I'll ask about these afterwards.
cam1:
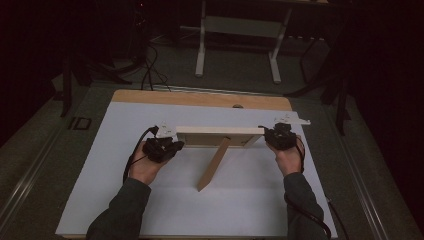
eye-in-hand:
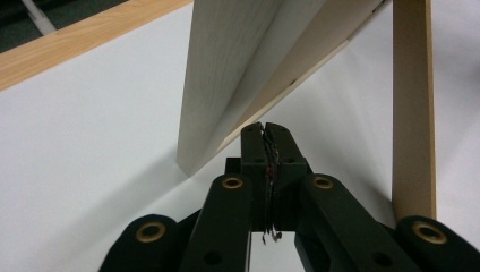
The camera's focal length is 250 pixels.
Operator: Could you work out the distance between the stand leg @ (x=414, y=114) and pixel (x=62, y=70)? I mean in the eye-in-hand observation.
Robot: 33.6cm
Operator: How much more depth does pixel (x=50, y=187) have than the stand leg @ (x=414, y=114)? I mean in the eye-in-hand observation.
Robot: 5.1cm
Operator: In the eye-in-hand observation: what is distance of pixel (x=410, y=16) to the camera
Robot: 14.7cm
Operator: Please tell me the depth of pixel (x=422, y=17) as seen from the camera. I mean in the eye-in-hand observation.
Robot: 13.4cm
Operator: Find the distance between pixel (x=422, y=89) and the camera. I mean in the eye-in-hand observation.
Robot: 14.0cm
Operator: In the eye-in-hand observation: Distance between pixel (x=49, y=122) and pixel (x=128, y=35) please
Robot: 14.3cm
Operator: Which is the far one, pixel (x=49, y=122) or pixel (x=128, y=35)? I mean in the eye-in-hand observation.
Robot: Pixel (x=128, y=35)
